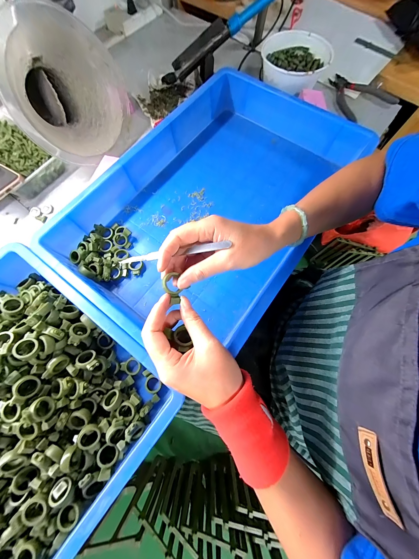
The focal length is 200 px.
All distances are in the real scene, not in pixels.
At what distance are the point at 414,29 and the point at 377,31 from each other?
4.75 inches

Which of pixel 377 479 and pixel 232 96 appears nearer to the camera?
pixel 377 479

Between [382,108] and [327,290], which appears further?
[382,108]

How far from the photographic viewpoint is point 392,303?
0.189 meters

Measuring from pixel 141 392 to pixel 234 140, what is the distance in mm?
573

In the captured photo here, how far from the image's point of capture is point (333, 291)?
0.913 ft

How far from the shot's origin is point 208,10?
0.701 metres

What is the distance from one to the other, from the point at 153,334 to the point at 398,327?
228mm

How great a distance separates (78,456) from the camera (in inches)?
10.56

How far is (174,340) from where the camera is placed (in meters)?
0.224

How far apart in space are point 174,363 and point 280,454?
0.474ft

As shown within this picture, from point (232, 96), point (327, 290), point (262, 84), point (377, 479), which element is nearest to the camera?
point (377, 479)

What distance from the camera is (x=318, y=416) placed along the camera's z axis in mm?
274

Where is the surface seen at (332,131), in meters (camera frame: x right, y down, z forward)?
(0.257, -0.310, 0.418)

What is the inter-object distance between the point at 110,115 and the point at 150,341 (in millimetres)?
531

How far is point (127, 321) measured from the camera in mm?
288

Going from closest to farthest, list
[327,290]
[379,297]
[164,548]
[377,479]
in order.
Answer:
[377,479]
[379,297]
[327,290]
[164,548]

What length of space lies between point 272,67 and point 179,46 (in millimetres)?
387

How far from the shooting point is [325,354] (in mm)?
283

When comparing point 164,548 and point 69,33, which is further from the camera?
point 164,548

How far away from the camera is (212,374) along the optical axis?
19.7 cm

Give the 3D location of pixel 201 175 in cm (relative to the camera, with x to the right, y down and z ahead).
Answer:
(-1.7, -23.7, 45.7)

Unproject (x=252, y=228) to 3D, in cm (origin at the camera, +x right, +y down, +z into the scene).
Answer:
(5.0, -5.9, 23.6)
